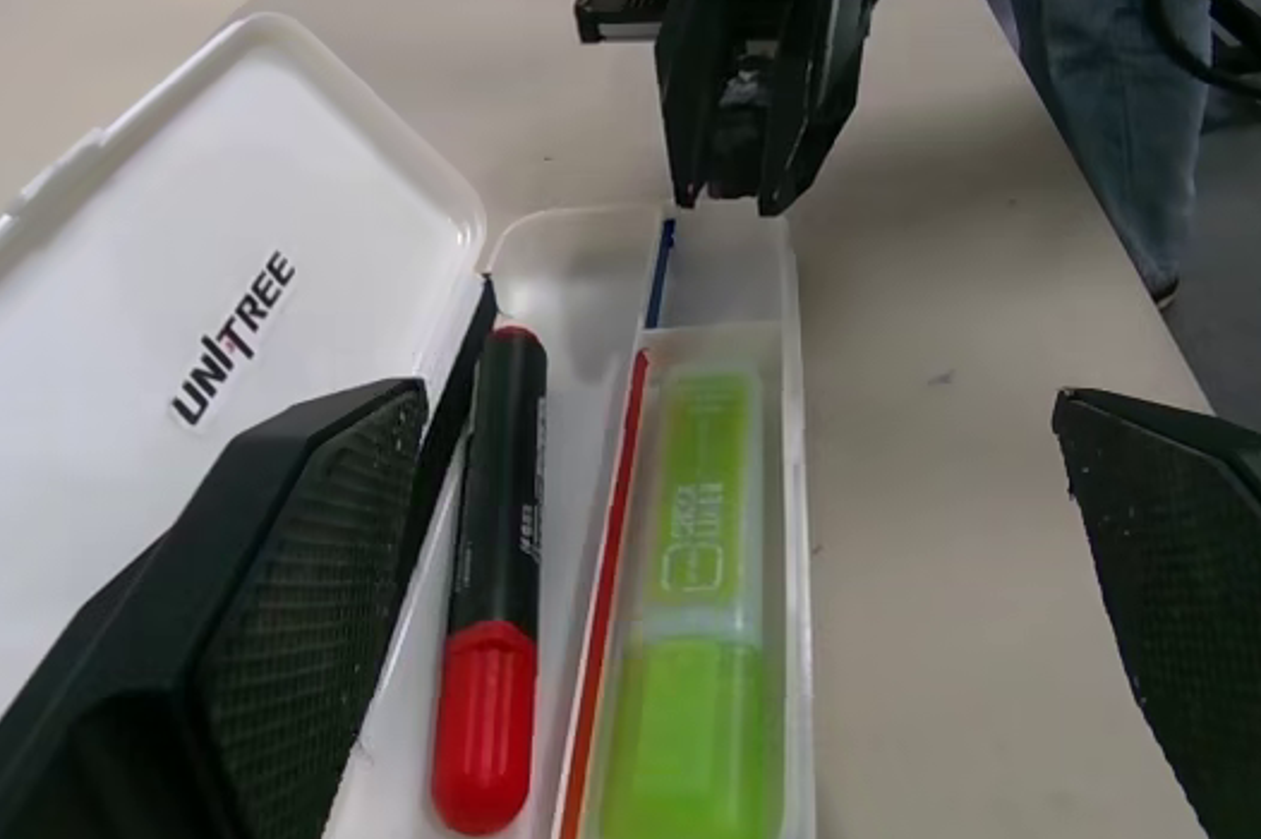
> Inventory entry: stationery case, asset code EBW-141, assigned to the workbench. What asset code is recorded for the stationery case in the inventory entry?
EBW-141
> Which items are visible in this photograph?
Open case, marker, highlighter, black grippers, table, denim-clad leg
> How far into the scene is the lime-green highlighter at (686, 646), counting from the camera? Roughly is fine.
about 182 mm
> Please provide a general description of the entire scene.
An open white plastic case rests on a pale tabletop, holding a black marker with a red cap and a lime-green highlighter in separate compartments. Black gripper fingers appear at the left and right edges, and another black gripper-like device is visible at the top. A person's leg in blue denim can be seen beyond the table at the upper right.
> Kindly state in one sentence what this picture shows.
The picture shows a pair of black gripper fingers above an open white case containing two writing instruments on a light-coloured table.
